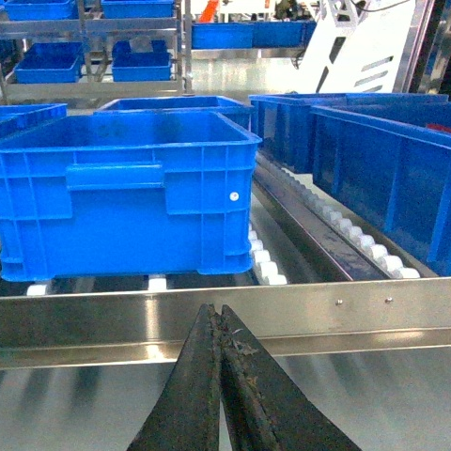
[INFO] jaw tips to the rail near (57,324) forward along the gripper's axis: 235 mm
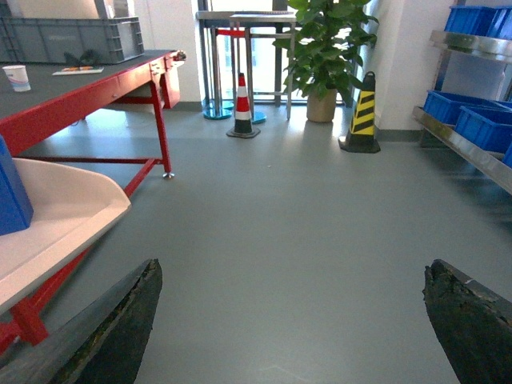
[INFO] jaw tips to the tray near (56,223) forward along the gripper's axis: 160 mm
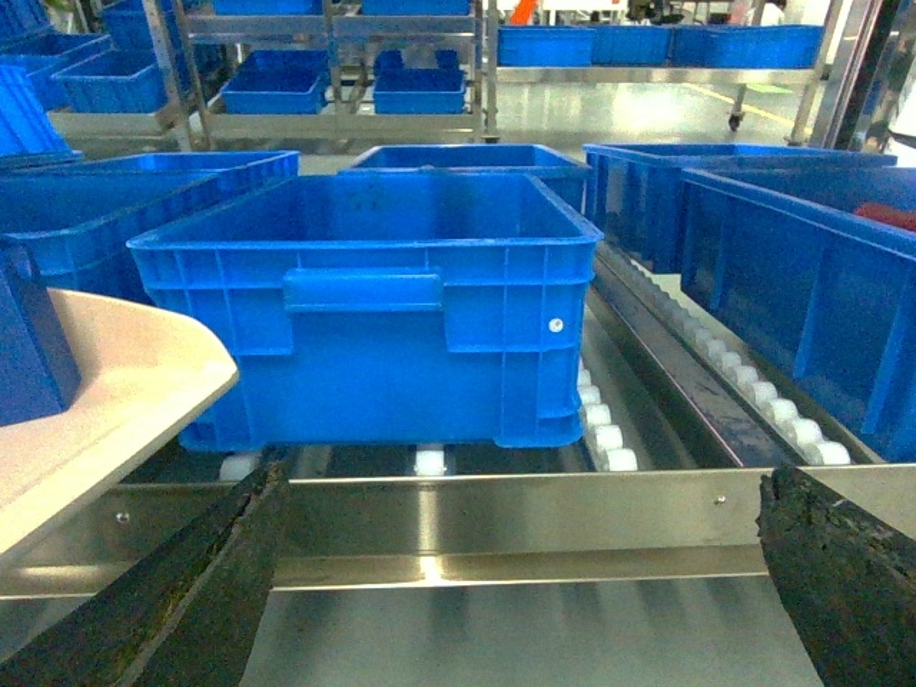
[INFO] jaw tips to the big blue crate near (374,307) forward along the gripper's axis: 267 mm
